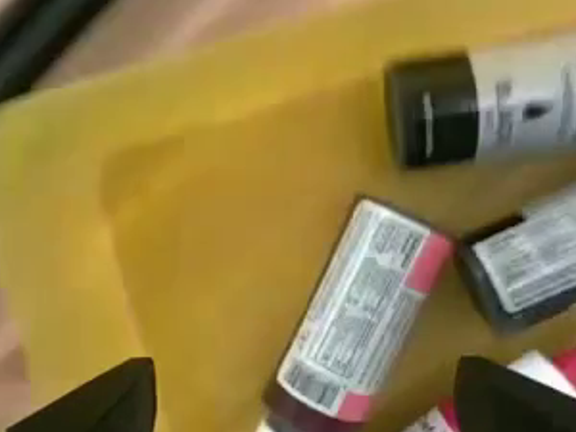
Input: Looking at this photo, what's the depth of the point at 237,333 in centimetres? Digits only.
Output: 22.3
Input: Which is the more distant of the point at 344,331 and the point at 25,43?
Output: point at 25,43
Input: Where along the depth axis is the point at 135,79, counting from the camera in centimetres? Digits only.
Output: 22.1
